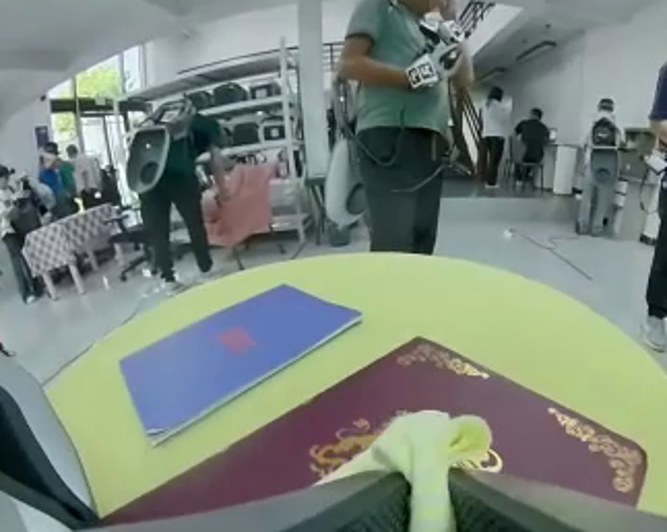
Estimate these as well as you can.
[request] Please report the distance between the lens and the spot at 409,207. Measure in meters.
[reply] 1.22
[request] Taking the spot at 213,345 as the closer one, how much farther is the spot at 643,225? Measure in meters.
[reply] 2.14
[request] What's the range from the camera to the spot at 581,85? Measure in meters.
[reply] 3.30
[request] Work out how far the spot at 506,36 is from the camera's viewpoint. Measure in meters.
[reply] 3.72
